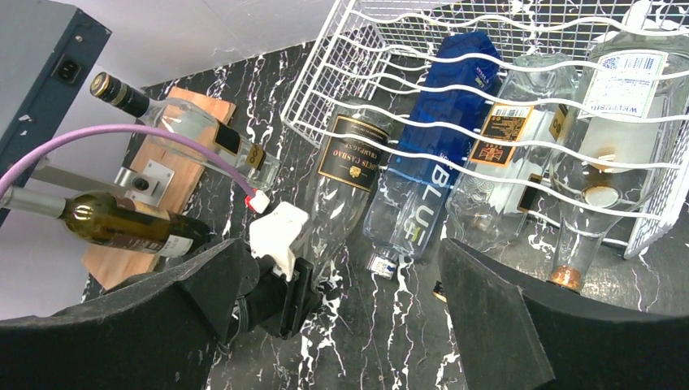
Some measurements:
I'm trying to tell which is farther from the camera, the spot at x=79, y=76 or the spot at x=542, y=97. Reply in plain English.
That's the spot at x=79, y=76.

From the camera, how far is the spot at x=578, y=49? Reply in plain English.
About 415 mm from the camera.

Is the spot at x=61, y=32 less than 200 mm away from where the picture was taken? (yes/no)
No

